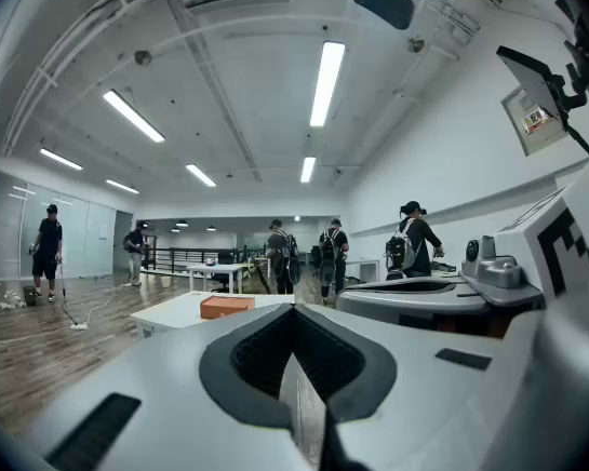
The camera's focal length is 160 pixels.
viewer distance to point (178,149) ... 3.24 meters.
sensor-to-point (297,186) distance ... 5.11 meters.
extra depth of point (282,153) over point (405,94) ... 2.24 meters.
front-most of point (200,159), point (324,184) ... Point (200,159).
